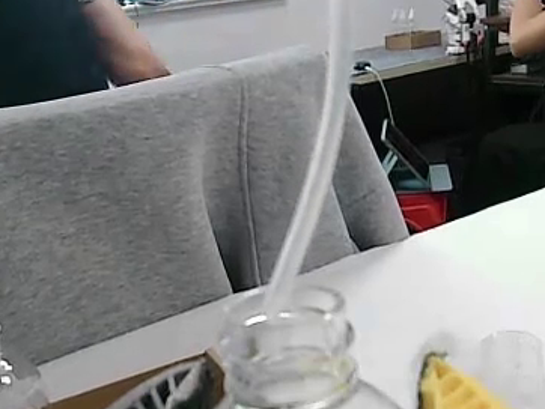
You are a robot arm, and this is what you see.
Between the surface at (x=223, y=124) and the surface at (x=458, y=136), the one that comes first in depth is the surface at (x=223, y=124).
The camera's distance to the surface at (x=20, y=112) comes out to 18 inches.
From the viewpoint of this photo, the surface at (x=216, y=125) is 21 inches away.
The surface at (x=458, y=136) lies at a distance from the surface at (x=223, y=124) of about 89 inches.
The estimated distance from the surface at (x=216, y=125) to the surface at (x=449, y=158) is 77 inches.
